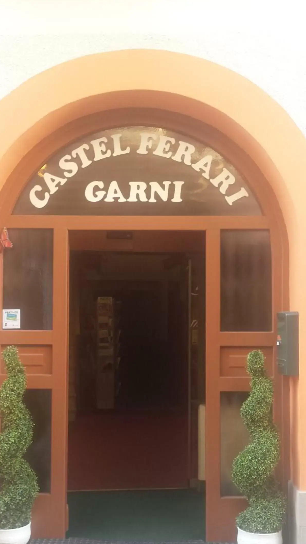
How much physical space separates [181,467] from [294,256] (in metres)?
3.33

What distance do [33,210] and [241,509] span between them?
2.73 metres

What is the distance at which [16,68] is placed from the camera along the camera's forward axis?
410 cm

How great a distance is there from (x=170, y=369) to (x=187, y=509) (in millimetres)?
6426

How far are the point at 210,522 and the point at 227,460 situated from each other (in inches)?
18.2

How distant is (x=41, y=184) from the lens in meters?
4.35

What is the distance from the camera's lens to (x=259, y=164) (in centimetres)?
420

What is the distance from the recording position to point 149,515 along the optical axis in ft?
15.4

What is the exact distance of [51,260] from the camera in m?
4.29

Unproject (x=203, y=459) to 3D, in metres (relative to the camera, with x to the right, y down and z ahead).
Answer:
(0.46, 1.73, 5.15)

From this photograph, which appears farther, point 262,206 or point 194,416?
point 194,416

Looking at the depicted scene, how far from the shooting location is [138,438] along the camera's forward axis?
7774 millimetres

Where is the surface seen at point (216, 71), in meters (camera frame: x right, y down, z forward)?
(0.44, -1.39, 4.07)

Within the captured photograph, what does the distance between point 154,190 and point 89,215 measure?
0.54 meters

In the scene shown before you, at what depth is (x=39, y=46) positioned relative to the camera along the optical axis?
4124mm

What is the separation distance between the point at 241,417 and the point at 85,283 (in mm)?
6385

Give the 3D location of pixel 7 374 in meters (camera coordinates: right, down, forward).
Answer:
(-1.03, 0.73, 3.97)

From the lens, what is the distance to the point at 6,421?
12.7 feet

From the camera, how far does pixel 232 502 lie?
162 inches

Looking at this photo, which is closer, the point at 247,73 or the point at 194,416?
the point at 247,73
